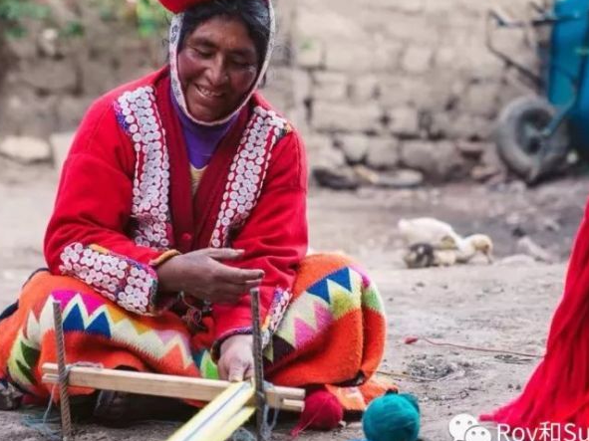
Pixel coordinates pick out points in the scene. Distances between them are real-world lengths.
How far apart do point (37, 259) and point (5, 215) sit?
114 cm

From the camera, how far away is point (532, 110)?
8758 mm

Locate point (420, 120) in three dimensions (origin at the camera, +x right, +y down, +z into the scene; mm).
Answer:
(977, -776, 9089)

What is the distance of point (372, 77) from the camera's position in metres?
8.92

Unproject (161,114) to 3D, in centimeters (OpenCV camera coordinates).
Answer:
(-32, -26, 283)

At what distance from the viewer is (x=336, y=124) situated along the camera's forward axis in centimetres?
888

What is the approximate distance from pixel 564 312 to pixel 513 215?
497cm

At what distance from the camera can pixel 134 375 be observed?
243cm

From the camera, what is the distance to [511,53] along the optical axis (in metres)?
9.10

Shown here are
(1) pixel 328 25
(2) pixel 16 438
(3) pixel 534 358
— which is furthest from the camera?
(1) pixel 328 25

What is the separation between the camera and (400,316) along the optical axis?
4096 mm

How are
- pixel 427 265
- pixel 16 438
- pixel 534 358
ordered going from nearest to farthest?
pixel 16 438, pixel 534 358, pixel 427 265

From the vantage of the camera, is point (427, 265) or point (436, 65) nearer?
point (427, 265)

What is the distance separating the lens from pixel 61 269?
8.96ft

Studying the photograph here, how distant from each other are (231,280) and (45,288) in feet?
1.51

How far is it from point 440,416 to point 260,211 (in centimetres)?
65

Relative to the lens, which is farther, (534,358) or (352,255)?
(352,255)

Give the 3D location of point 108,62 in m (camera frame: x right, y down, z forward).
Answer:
(-1.49, -1.26, 9.24)

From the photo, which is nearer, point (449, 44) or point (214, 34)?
point (214, 34)

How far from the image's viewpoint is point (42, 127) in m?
9.19

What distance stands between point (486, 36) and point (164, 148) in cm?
661

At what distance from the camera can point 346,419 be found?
109 inches

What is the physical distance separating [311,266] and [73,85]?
6.73m
